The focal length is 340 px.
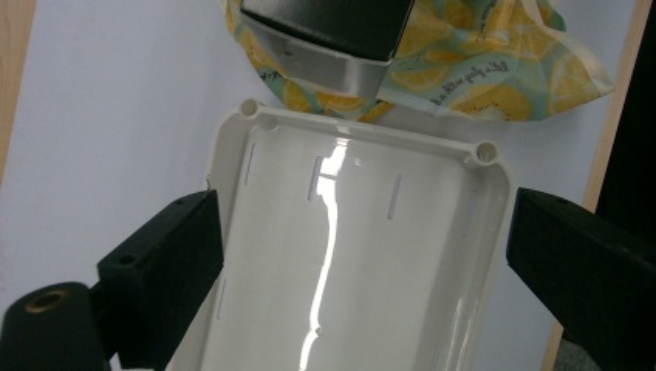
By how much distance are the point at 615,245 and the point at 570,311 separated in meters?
0.02

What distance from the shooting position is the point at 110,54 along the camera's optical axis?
0.30 metres

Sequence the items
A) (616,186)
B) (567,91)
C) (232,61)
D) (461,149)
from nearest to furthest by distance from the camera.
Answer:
(567,91) → (461,149) → (232,61) → (616,186)

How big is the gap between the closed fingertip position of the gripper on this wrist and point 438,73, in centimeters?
11.7

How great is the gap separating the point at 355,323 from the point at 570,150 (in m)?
0.20

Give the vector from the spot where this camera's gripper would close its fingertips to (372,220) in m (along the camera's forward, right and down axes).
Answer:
(0.141, 0.023, 0.019)

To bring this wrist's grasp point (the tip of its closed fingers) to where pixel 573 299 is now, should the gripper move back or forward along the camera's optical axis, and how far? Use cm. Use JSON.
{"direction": "back", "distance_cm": 3.9}

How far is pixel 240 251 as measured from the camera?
0.908 ft

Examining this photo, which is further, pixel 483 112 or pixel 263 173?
pixel 263 173

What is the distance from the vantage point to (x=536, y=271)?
86mm

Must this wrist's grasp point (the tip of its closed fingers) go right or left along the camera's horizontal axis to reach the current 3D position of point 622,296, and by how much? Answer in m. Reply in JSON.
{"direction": "right", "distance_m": 0.046}

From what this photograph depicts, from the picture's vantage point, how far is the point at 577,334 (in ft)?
0.24

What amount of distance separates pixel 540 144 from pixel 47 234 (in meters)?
0.43

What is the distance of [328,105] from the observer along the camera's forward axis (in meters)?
0.22

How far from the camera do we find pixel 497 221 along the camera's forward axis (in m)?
0.22

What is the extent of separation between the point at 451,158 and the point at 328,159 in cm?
9.0

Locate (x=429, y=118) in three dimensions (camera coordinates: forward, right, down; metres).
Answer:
(0.249, 0.075, -0.050)

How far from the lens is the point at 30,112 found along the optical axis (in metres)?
0.32

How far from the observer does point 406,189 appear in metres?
0.25

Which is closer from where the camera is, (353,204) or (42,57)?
(353,204)

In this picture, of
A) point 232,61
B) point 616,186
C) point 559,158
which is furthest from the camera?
point 616,186

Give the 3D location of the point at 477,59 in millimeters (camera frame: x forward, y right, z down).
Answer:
(184, 82, -70)

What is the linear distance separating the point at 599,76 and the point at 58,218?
43.2 cm

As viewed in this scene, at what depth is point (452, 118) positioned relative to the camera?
246 mm

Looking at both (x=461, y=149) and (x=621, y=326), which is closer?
(x=621, y=326)

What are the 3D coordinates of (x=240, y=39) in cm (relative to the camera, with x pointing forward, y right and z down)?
(21.6, -5.7, -9.5)

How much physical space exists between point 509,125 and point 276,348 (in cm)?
24.8
